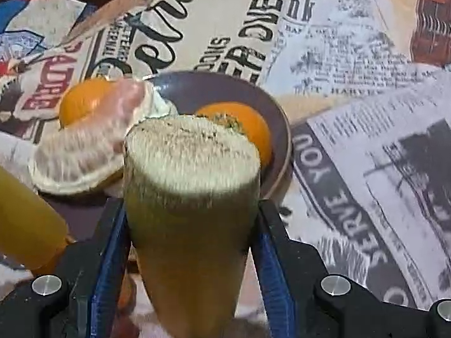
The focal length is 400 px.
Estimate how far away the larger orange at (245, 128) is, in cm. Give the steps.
Actual size ≈ 5.0 cm
Edge pixels: (214, 103), (272, 149)
Apparent size = √((272 - 214)² + (149 - 103)²) = 74 px
Depth = focal length × actual size / apparent size = 400 × 5.0 / 74 = 27.0 cm
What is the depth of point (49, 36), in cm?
96.1
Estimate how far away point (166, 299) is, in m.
0.122
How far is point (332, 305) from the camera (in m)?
0.069
